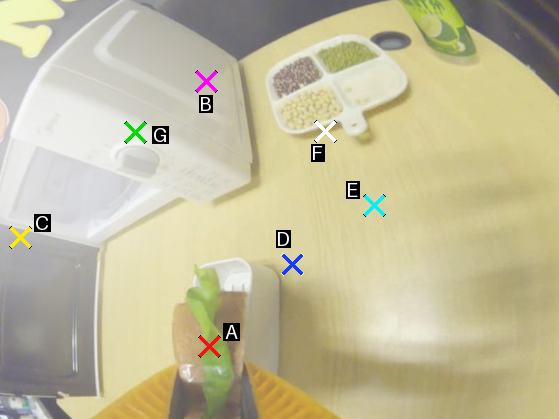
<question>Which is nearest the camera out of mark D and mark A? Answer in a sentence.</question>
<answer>From the camera's viewpoint, the closer of mark D and mark A is mark A.</answer>
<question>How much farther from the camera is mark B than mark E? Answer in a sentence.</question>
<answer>Along the viewing axis, mark B lies beyond mark E by 5.3 cm.</answer>
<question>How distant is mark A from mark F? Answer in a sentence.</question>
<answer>Going straight from mark F to mark A covers 29.0 cm.</answer>
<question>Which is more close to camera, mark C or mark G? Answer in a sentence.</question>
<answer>Between mark C and mark G, the one more in the foreground is mark G.</answer>
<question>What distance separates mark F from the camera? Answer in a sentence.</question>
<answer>Measured from the camera, mark F is 32.7 cm away.</answer>
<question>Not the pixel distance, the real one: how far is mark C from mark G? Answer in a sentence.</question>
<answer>The distance separating mark C and mark G is roughly 36.3 cm.</answer>
